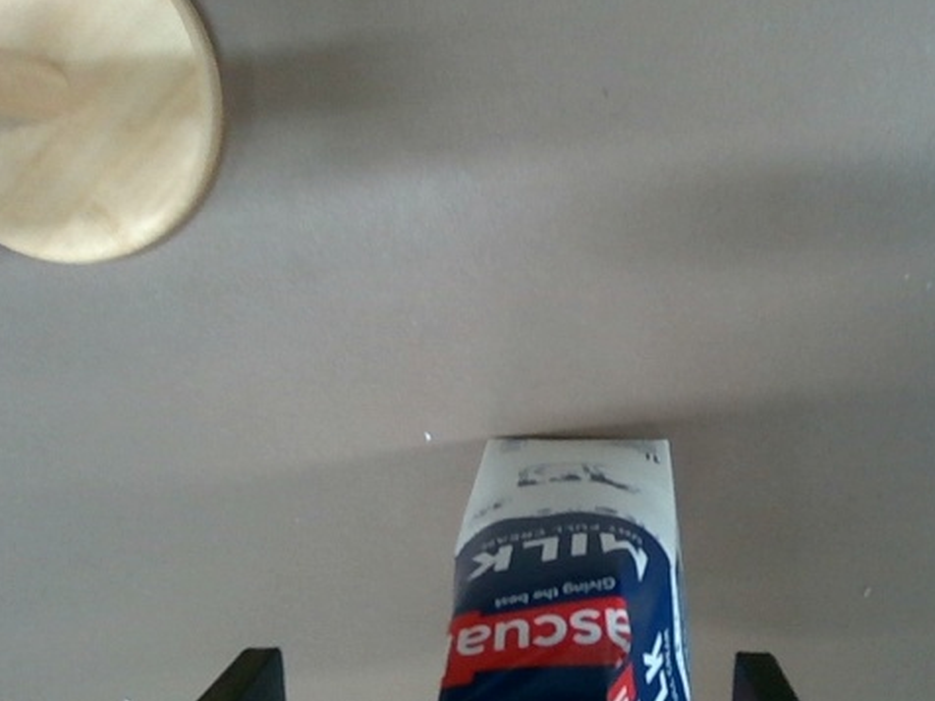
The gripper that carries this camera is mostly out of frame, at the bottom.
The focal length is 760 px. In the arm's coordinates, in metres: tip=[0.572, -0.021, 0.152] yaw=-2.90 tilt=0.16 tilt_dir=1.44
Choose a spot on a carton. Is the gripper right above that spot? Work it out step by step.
Carton: pixel (560, 617)
Where the gripper would land: (508, 696)
Offset right in the image ≈ 0.012 m
Offset up in the image ≈ 0.018 m
Image right, in the arm's axes = (cos(yaw), sin(yaw)) = (cos(-2.90), sin(-2.90)) = (-0.971, -0.239)
Image up, in the arm's axes = (-sin(yaw), cos(yaw)) = (0.239, -0.971)
Move = offset right * image right + offset up * image up = 0.012 * (-0.971, -0.239) + 0.018 * (0.239, -0.971) = (-0.007, -0.020) m
Goal = tip + move = (0.572, -0.021) + (-0.007, -0.020) = (0.565, -0.041) m
Length of the move = sqrt((-0.007)^2 + (-0.020)^2) = 0.021 m
Lined up (within 0.02 m)? 0.021 >= 0.02, so no
